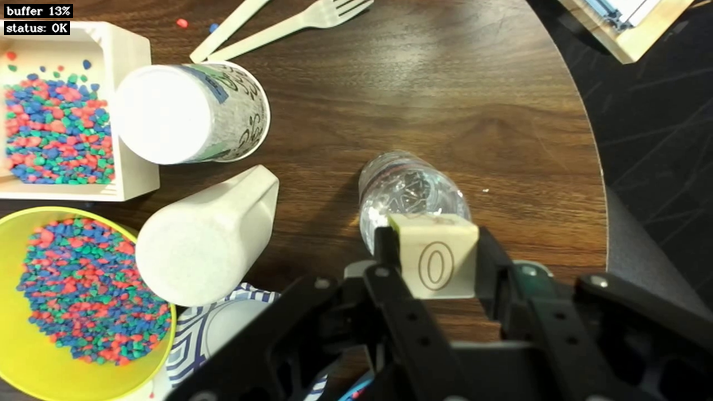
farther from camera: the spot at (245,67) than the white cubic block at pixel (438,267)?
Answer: Yes.
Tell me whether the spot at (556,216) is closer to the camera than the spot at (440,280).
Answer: No.
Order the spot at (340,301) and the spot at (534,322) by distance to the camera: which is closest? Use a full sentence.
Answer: Comparing the spot at (340,301) with the spot at (534,322), the nearer to the camera is the spot at (534,322).
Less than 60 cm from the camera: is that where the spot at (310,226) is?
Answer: Yes.
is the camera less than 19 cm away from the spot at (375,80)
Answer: No.
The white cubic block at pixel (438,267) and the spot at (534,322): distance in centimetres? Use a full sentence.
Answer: Going straight from the white cubic block at pixel (438,267) to the spot at (534,322) covers 6.5 cm.
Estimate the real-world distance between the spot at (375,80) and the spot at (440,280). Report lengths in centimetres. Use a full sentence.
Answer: From the spot at (375,80) to the spot at (440,280) it is 24.8 cm.
